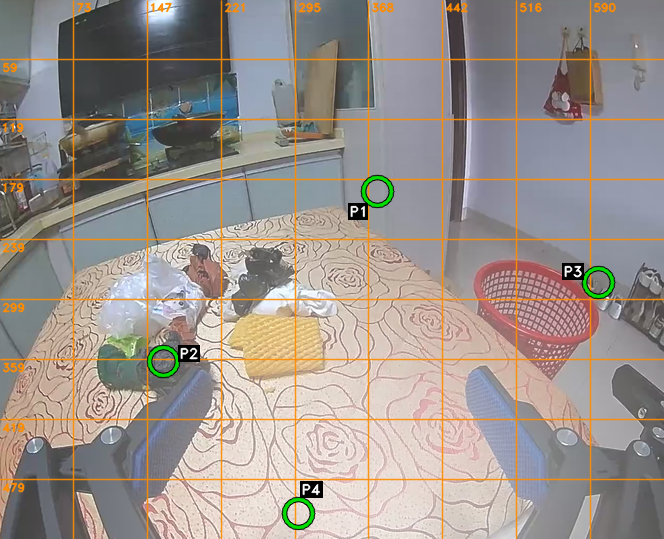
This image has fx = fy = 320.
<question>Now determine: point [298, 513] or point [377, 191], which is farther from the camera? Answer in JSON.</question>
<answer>{"result": "point [377, 191]"}</answer>
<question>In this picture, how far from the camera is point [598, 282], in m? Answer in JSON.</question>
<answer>{"result_m": 1.378}</answer>
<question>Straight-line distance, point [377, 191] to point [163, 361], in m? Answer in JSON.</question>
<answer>{"result_m": 0.915}</answer>
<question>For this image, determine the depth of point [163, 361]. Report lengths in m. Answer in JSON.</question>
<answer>{"result_m": 0.249}</answer>
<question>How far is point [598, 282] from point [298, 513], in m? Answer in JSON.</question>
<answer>{"result_m": 2.015}</answer>
